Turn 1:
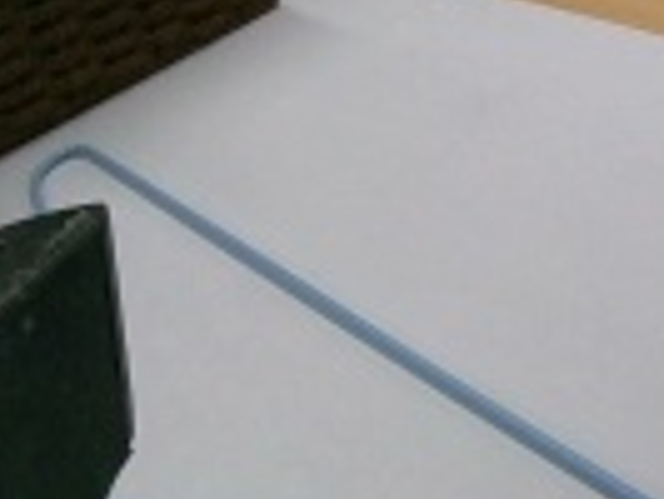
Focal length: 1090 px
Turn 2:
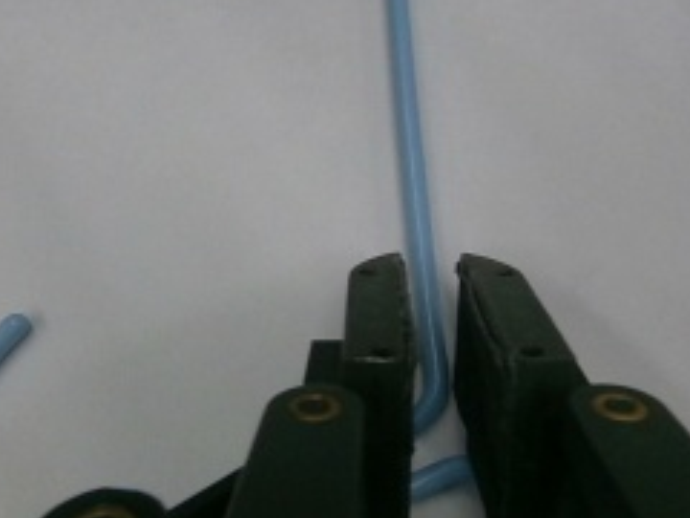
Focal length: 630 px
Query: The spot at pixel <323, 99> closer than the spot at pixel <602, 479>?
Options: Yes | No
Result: No
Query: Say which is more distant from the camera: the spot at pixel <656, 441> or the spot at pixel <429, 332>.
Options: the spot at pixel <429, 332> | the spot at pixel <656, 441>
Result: the spot at pixel <429, 332>
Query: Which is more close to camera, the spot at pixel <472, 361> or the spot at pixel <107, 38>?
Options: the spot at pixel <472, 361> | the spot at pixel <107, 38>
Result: the spot at pixel <472, 361>
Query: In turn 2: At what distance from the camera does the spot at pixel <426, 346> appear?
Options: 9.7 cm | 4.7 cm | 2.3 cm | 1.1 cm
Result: 9.7 cm
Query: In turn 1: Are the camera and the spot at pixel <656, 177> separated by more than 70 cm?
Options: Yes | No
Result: No
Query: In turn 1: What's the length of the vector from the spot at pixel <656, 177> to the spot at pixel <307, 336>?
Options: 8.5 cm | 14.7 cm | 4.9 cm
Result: 14.7 cm
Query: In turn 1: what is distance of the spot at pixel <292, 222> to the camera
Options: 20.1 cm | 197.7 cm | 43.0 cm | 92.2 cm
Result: 43.0 cm
